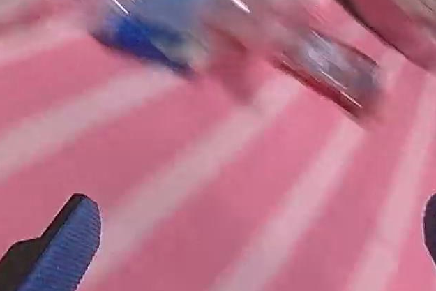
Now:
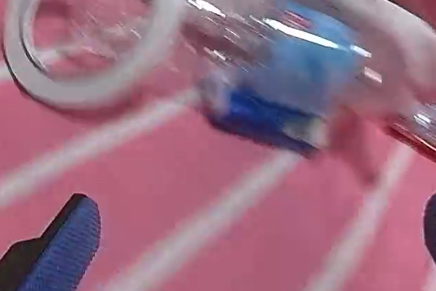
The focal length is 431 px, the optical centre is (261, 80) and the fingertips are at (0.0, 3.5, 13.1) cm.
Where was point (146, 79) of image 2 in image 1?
[41, 0]
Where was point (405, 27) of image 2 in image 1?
out of view
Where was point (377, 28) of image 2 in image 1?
out of view
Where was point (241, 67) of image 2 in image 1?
out of view
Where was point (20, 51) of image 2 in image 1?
out of view
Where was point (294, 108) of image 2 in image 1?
[168, 28]
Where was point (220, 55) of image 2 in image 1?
out of view
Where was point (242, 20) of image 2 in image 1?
out of view
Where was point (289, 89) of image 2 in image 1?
[162, 11]
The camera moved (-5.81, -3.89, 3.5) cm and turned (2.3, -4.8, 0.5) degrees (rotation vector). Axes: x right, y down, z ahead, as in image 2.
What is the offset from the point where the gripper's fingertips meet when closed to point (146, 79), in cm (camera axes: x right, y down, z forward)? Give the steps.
Match in image 1: (41, 0)
Lens distortion: too large to triangulate
Estimated depth: about 25.3 cm
Right of the camera: about -6.9 cm
Down from the camera: about 0.0 cm
From the fingertips = (right, down, depth) - fingertips = (-6.9, 0.0, 25.3) - (0.0, 3.5, 13.1) = (-6.9, -3.5, 12.2) cm
Between the fingers? no
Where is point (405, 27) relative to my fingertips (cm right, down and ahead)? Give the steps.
Match in image 1: out of view, so can't triangulate
Estimated depth: about 23.7 cm
Right of the camera: about 8.3 cm
Down from the camera: about -3.0 cm
From the fingertips = (right, down, depth) - fingertips = (8.3, -3.0, 23.7) - (0.0, 3.5, 13.1) = (8.3, -6.5, 10.6) cm
Between the fingers? no
